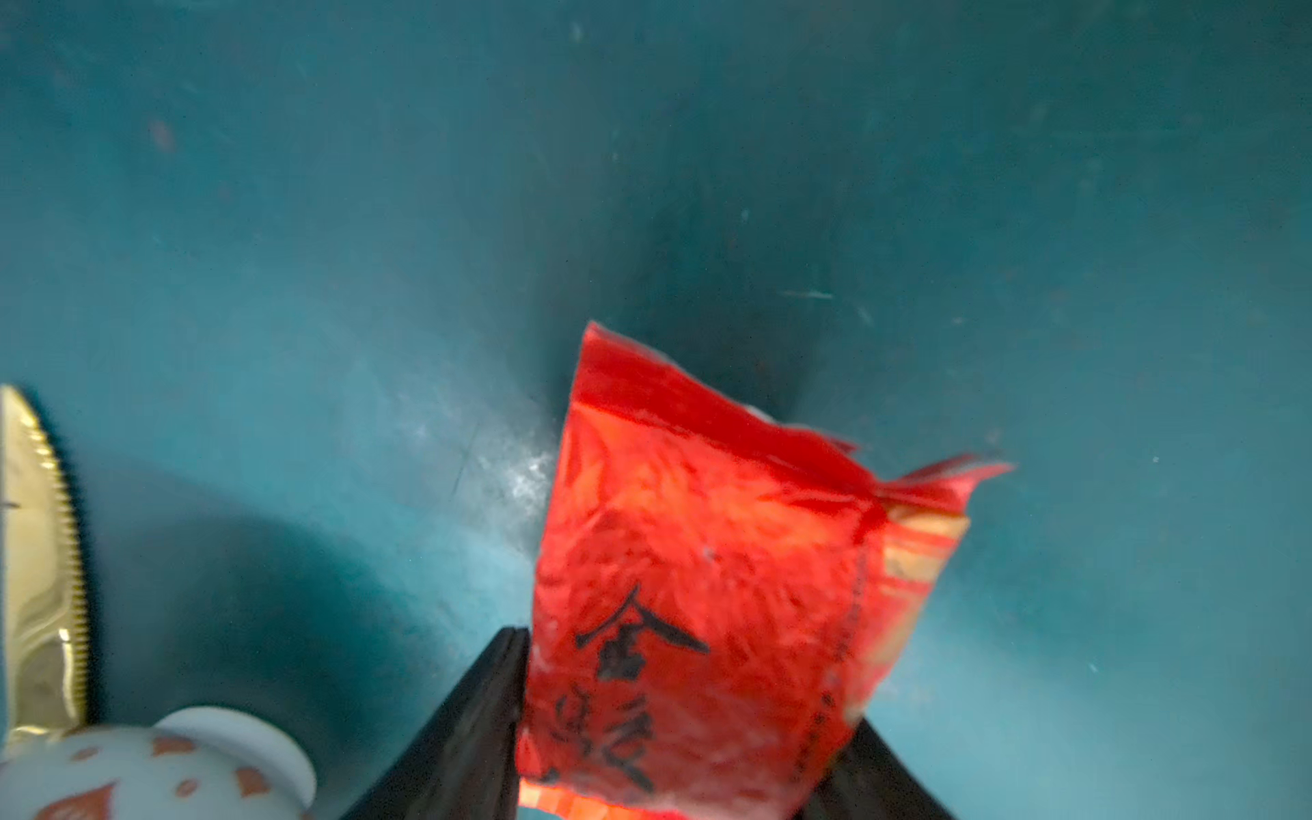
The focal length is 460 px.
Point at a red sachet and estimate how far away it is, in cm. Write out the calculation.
Position in the image: (710, 590)
Opposite edges: (538, 557), (886, 676)
Size in the image = √((886 − 538)² + (676 − 557)²) = 368 px
Real size ≈ 5.1 cm
Distance = focal length × real size ÷ size in the image = 460 × 5.1 ÷ 368 = 6.4 cm
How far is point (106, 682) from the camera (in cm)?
12.9
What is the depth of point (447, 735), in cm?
6.7
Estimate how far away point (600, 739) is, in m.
0.068
